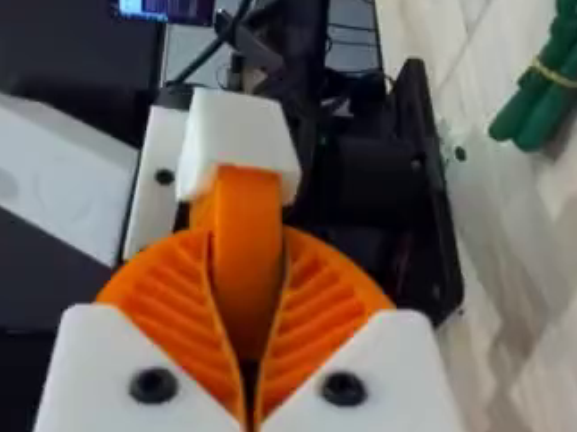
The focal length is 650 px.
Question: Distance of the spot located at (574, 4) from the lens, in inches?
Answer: The spot located at (574, 4) sits about 11.0 inches away.

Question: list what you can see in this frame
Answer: A gripper with ribbed fingers, a white block-like part with an orange piece below it, black mechanical parts, some cables, part of a lit screen, a green bundle held by a band, and a light tabletop.

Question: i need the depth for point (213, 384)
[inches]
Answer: That's 6.0 inches.

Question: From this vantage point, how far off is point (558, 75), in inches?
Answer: About 11.8 inches from the camera.

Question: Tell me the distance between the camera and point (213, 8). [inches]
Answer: About 92.6 inches.

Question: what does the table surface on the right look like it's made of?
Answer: It looks like pale wood or a wood-effect laminate.

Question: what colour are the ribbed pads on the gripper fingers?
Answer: The ribbed pads are orange.

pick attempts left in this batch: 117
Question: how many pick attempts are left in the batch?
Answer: 117 pick attempts

